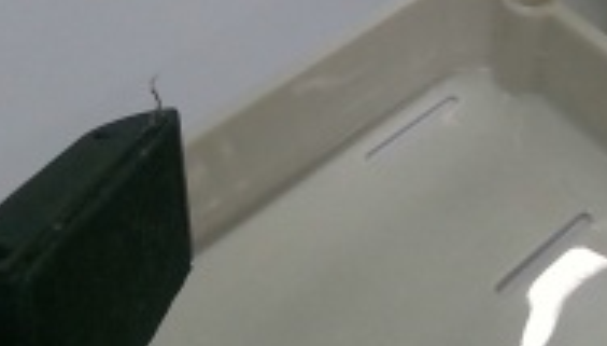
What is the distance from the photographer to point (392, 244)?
194 millimetres

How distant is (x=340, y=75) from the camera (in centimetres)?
19.5

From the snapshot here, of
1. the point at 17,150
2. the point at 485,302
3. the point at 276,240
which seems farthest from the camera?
the point at 17,150

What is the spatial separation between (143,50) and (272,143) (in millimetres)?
79

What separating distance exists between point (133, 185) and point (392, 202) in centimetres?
12.5

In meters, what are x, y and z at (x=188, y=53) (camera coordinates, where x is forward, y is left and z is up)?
(0.247, 0.039, 0.042)

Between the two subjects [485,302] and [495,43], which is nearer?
[485,302]

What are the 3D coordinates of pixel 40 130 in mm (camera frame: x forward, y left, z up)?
(239, 83, 14)

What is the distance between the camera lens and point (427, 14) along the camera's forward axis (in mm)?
198

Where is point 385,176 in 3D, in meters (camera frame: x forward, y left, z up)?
(0.206, -0.025, -0.001)

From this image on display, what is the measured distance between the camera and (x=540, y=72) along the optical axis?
20.1 cm

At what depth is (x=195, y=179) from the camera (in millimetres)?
190

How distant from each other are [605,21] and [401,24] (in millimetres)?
80

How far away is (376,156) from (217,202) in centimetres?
4.8

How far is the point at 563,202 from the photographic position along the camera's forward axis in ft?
0.626

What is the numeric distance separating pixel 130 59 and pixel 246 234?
3.31 inches

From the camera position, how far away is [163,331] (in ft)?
0.636

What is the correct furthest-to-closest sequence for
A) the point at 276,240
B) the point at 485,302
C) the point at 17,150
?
the point at 17,150 → the point at 276,240 → the point at 485,302

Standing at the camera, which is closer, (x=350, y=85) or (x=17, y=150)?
(x=350, y=85)

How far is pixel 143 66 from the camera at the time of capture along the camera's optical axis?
0.247 metres

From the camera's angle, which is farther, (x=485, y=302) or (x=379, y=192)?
(x=379, y=192)

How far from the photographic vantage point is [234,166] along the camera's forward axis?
0.639ft

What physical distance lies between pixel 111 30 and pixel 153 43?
0.018m
